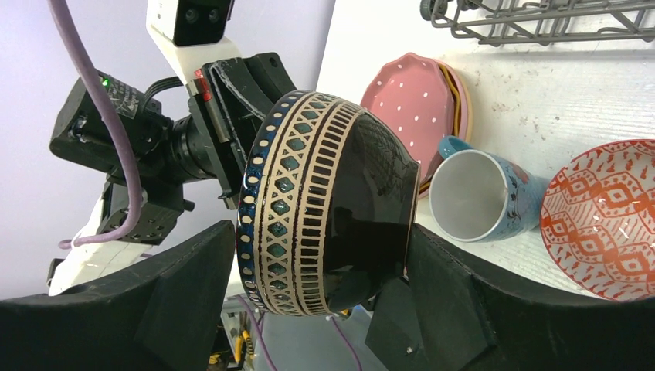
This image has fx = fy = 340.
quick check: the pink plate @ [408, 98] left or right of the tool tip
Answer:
Aligning the TCP with the pink plate @ [408, 98] requires a shift to the right.
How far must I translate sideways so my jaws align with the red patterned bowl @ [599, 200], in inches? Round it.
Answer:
The side offset from the fingertips to the red patterned bowl @ [599, 200] works out to 9 in right.
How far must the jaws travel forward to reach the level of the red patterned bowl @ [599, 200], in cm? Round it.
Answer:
The forward distance from the fingertips along the gripper's pointing direction to the red patterned bowl @ [599, 200] is 9 cm.
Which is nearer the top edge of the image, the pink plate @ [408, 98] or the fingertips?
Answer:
The pink plate @ [408, 98] is closer to the top edge than the fingertips.
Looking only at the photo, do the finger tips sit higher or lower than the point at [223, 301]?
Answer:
The finger tips are higher in the photo.
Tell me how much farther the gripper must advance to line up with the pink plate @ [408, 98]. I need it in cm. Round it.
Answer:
To be level with the pink plate @ [408, 98], the gripper must still advance 29 cm.
